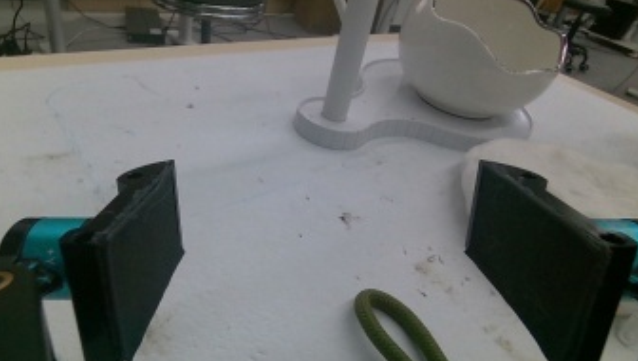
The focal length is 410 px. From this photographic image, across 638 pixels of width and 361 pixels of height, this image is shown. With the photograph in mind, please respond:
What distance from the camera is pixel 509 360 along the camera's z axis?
19.3 cm

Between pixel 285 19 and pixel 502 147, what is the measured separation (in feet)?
8.846

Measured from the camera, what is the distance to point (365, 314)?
180mm

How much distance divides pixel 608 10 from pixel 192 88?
3.587m

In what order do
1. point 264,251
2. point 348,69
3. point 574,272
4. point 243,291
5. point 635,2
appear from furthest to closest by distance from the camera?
point 635,2, point 348,69, point 264,251, point 243,291, point 574,272

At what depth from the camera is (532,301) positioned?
8.6 centimetres

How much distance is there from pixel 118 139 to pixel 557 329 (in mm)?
257

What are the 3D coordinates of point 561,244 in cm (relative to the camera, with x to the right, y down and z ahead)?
(4.4, 1.2, 7.8)

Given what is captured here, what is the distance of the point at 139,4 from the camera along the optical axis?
2206mm

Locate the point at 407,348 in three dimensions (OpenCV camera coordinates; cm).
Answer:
(3.9, 7.4, 18.5)

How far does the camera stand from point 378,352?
173 millimetres

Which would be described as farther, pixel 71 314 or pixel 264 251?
pixel 264 251

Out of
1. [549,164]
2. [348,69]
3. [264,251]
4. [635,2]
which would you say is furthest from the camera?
[635,2]

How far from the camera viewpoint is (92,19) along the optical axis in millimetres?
2076

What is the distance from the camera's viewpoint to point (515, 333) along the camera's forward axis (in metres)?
0.206

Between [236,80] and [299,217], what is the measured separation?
0.602 feet

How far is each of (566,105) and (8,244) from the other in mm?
565

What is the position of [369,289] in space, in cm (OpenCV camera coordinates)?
(2.3, 5.2, 19.7)

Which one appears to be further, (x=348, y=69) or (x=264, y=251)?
(x=348, y=69)

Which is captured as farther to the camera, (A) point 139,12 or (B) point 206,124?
(A) point 139,12

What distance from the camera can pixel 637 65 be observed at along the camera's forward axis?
3531 millimetres

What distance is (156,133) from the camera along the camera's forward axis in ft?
0.901

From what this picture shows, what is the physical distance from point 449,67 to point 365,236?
0.172m
